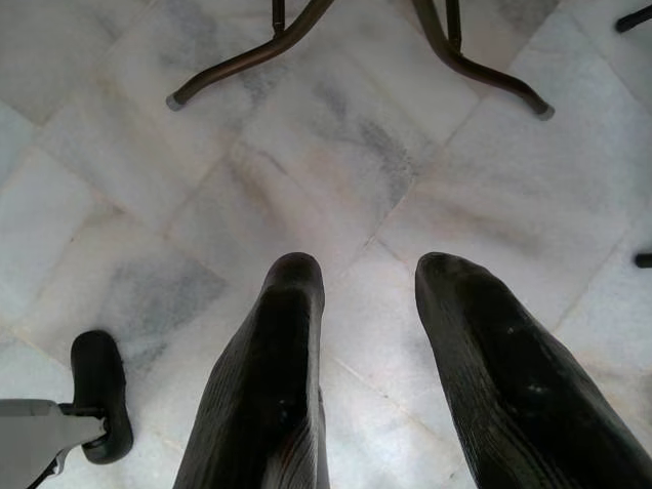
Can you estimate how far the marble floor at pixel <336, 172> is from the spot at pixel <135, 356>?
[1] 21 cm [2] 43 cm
[2] 43 cm
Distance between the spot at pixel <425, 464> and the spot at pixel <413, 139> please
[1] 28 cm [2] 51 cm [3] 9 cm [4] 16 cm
[2] 51 cm
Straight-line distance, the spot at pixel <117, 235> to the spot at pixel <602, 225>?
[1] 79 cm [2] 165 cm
[1] 79 cm
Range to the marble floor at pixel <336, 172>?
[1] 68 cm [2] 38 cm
[1] 68 cm
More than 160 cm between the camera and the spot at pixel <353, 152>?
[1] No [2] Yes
[1] No
